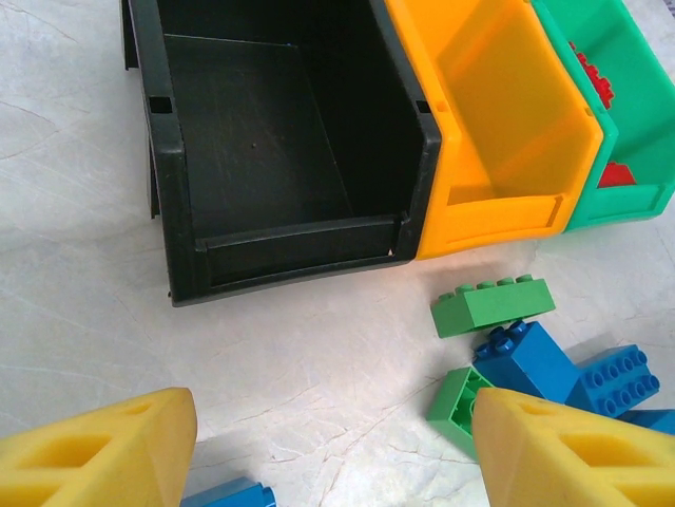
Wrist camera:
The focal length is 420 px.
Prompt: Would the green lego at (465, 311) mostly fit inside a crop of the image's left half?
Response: no

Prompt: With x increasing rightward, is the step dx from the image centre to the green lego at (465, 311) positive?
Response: yes

